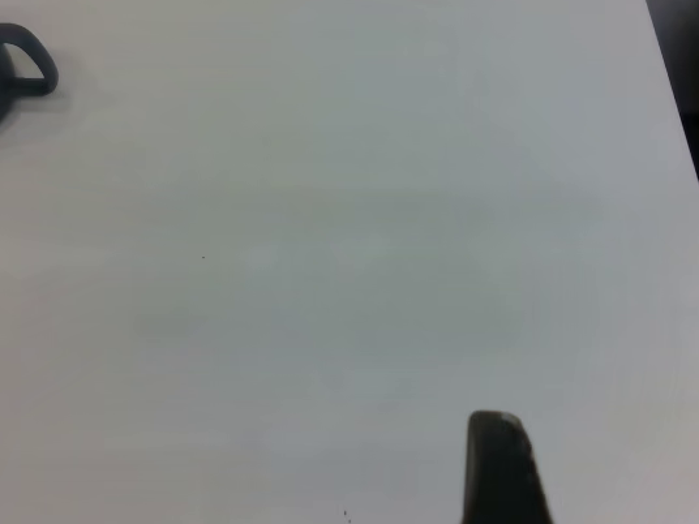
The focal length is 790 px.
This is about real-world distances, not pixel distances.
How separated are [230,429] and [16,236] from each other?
0.653ft

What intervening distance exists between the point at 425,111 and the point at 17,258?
0.30m

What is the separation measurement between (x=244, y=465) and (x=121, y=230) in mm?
182

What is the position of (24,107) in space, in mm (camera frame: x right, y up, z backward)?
(-237, 113, -580)

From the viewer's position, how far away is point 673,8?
1187mm

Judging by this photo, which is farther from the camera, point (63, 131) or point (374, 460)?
point (63, 131)

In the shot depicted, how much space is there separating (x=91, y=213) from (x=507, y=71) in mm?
323

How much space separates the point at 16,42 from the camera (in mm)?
522

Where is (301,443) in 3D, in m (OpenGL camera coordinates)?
(-0.028, -0.107, -0.467)

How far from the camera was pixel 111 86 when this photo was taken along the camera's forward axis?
0.59m

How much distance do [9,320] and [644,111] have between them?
0.46 meters

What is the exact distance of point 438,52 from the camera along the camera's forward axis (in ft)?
2.01

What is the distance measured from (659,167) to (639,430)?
0.642 feet

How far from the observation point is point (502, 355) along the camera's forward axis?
0.50m

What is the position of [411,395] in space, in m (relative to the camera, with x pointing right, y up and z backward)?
(0.038, -0.081, -0.482)

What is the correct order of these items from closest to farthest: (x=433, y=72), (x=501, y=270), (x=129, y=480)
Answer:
(x=129, y=480)
(x=501, y=270)
(x=433, y=72)

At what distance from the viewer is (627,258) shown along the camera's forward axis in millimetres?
530

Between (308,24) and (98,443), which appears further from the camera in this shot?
(308,24)

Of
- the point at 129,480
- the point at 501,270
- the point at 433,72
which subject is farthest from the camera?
the point at 433,72

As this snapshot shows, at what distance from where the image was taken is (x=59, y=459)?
1.513 feet

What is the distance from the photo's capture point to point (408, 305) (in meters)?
0.51

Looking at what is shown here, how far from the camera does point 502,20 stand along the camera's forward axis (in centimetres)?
63.0

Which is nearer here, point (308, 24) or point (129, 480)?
point (129, 480)
